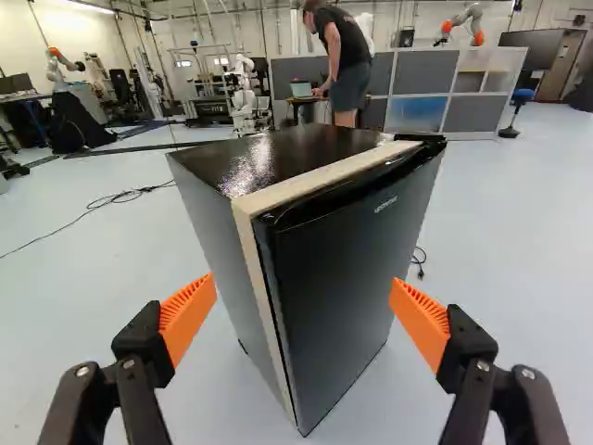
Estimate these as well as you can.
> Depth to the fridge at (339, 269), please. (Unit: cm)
37.6
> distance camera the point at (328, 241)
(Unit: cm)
32.2
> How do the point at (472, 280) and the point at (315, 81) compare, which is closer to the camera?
point at (472, 280)
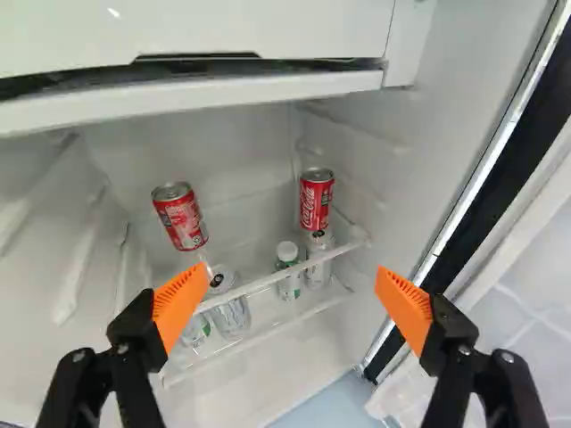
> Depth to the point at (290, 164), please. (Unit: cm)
52.7
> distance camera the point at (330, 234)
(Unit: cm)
41.3
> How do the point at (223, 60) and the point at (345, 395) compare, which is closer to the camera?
point at (223, 60)
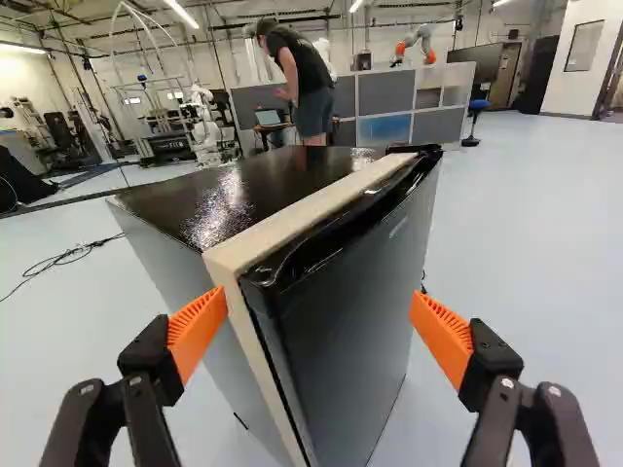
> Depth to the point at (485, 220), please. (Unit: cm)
184.1
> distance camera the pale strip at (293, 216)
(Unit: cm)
25.4
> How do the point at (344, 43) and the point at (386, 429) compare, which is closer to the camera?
point at (386, 429)
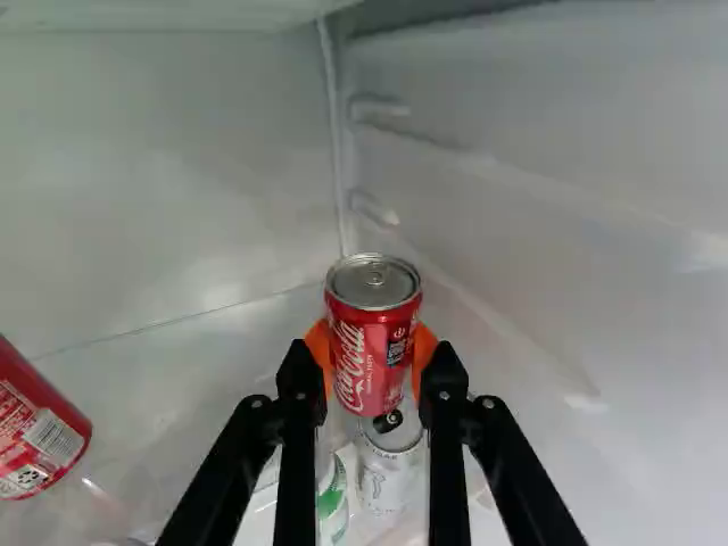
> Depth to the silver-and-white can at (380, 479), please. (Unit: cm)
21.0
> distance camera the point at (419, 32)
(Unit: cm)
16.2
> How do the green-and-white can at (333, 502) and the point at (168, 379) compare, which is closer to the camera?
green-and-white can at (333, 502)
